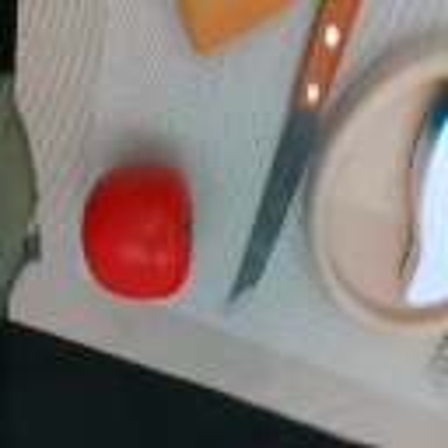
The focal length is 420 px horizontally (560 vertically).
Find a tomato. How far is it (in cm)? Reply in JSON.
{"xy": [134, 232], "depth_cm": 21.8}
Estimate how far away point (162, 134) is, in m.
0.239
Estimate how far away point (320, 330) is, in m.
0.299
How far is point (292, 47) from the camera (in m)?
0.225
